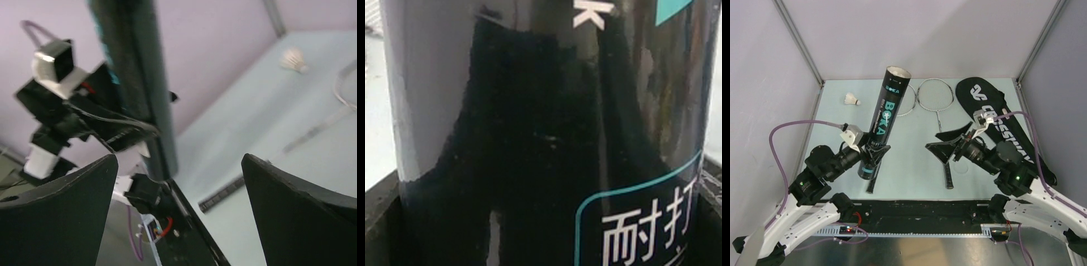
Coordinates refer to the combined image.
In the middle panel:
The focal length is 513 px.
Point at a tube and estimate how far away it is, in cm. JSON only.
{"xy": [556, 52], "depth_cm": 7.7}
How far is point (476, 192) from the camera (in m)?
0.09
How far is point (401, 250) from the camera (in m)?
0.08
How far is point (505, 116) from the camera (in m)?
0.08
